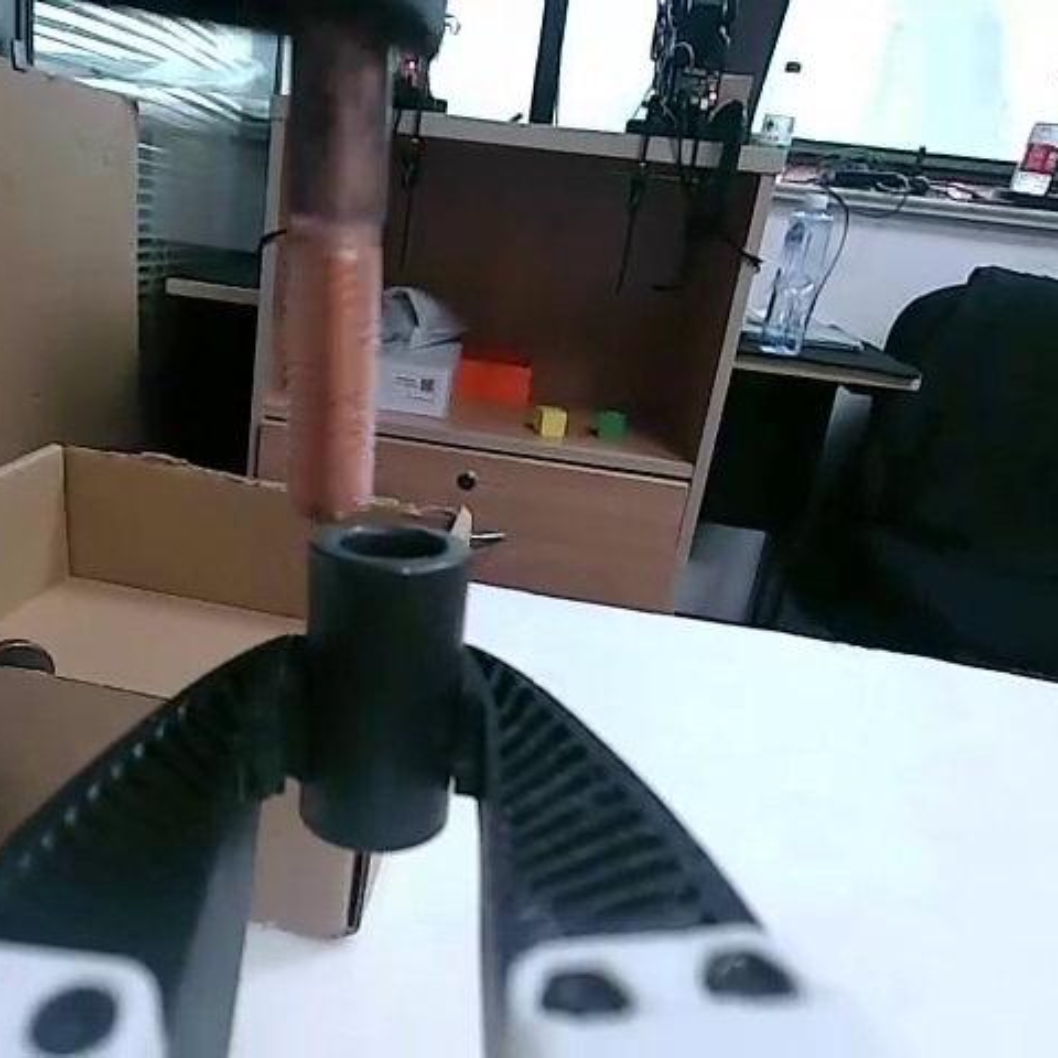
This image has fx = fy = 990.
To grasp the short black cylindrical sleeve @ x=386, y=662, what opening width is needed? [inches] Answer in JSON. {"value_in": 0.8}
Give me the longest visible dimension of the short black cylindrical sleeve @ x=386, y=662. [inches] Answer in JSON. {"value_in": 1.6}
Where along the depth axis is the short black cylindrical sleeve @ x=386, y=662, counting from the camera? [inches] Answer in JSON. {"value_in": 4.6}
